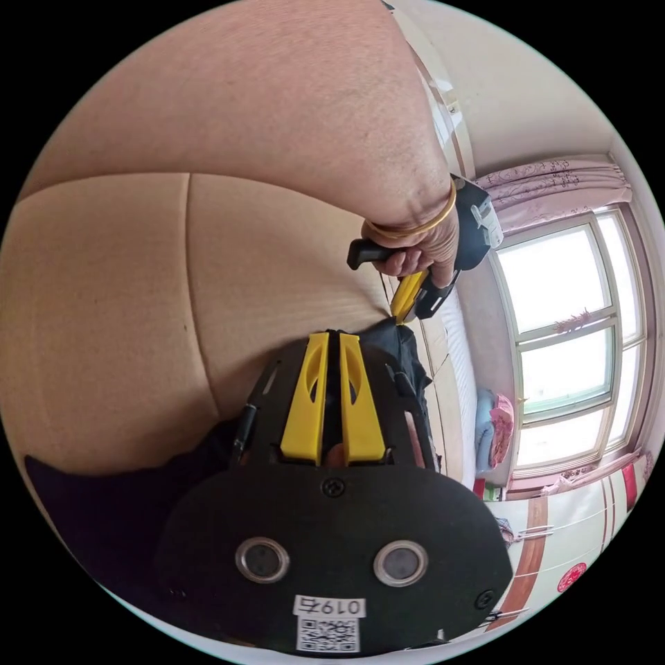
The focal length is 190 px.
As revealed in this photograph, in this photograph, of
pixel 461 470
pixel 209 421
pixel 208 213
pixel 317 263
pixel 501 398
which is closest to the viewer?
pixel 209 421

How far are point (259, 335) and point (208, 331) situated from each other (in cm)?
4.9

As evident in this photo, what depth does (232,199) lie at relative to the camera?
17.4 cm

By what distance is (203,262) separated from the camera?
146mm

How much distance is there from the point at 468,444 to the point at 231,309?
1.495m

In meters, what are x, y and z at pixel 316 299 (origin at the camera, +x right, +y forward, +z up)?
(-0.021, 0.246, 0.049)

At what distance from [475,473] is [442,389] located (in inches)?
59.82

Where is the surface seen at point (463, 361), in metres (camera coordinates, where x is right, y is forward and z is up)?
(0.937, 1.209, -0.173)

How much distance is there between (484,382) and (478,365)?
0.683 feet

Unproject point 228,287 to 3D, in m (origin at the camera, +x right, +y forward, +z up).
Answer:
(-0.098, 0.162, 0.046)

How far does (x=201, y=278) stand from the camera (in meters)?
0.144

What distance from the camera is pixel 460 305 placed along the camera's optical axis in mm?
1657

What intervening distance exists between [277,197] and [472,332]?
2112 mm

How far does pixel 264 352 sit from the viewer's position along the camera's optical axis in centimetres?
17.9

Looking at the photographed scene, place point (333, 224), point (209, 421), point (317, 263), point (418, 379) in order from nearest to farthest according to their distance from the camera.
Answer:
point (209, 421)
point (317, 263)
point (333, 224)
point (418, 379)

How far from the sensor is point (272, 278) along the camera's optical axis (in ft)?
0.662

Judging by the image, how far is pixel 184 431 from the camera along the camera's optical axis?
0.110 m

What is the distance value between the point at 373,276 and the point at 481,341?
75.94 inches

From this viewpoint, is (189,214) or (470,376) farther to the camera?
(470,376)

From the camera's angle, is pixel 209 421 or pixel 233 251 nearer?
pixel 209 421

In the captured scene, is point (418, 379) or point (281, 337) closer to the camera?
point (281, 337)

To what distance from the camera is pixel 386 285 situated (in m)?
0.421

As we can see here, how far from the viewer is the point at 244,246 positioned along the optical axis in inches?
7.12
